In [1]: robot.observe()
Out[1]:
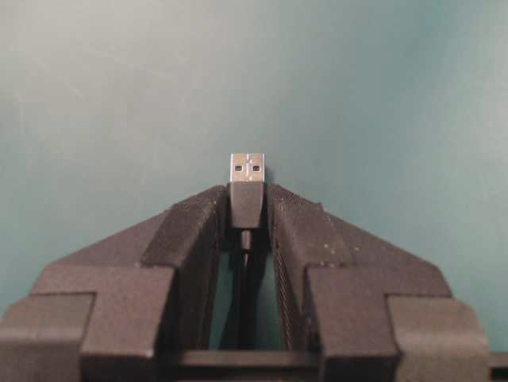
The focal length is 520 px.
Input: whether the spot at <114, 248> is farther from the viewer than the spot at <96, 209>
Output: no
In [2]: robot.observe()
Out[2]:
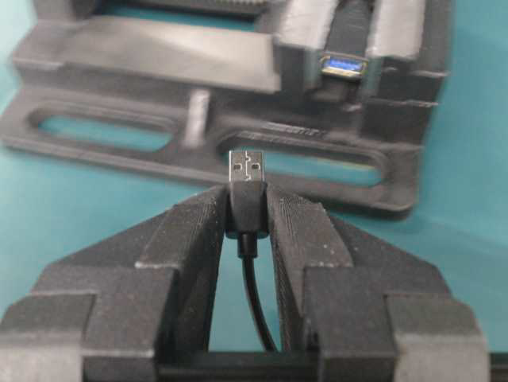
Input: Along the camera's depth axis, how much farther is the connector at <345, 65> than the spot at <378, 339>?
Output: 12.0 centimeters
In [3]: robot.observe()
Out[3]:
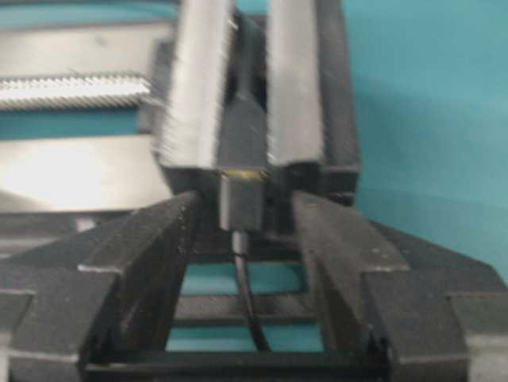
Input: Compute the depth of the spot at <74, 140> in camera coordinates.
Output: 20.1 centimeters
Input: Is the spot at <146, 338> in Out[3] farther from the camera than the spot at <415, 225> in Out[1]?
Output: no
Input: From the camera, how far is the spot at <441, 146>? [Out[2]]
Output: 23.0 centimeters
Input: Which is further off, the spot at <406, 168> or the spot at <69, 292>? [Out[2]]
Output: the spot at <406, 168>
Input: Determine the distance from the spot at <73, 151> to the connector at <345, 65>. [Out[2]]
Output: 12.3 centimeters
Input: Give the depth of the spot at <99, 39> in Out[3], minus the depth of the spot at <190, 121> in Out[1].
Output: 7.6 centimeters
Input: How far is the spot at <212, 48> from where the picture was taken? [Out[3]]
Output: 18.4 centimeters
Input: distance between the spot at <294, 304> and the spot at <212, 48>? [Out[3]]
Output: 9.5 centimeters
